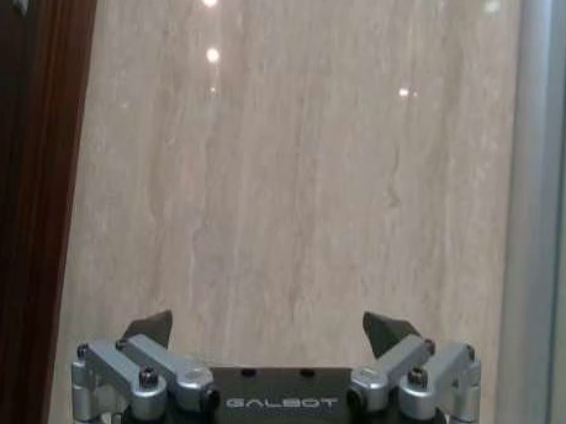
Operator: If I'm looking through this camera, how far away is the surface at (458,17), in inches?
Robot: ~20.5 inches
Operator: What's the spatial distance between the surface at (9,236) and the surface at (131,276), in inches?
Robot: ~5.2 inches
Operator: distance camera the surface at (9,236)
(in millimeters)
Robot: ~397 millimeters
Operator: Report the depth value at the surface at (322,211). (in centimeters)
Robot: ~47.8 centimeters
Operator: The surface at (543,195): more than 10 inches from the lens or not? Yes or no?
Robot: Yes
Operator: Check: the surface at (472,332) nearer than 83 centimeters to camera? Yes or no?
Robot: Yes
